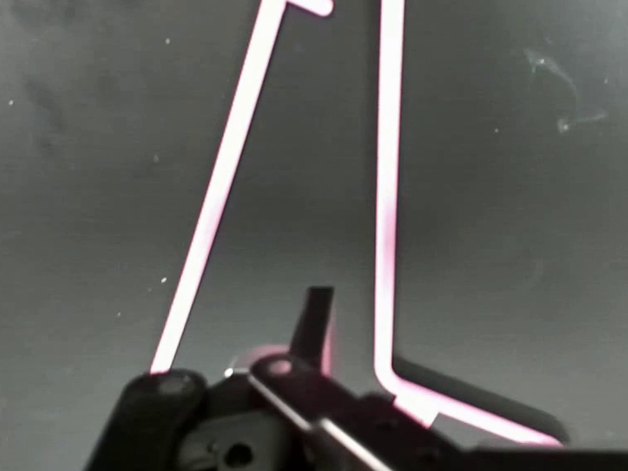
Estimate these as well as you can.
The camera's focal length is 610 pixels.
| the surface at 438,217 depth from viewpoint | 227 mm. |
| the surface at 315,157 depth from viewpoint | 225 mm. |
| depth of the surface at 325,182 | 229 mm. |
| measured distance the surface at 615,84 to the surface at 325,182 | 107 mm. |
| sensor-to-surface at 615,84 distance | 195 mm. |
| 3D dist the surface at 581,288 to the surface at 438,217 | 65 mm. |
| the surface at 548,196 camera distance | 216 mm. |
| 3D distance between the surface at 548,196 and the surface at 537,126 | 27 mm. |
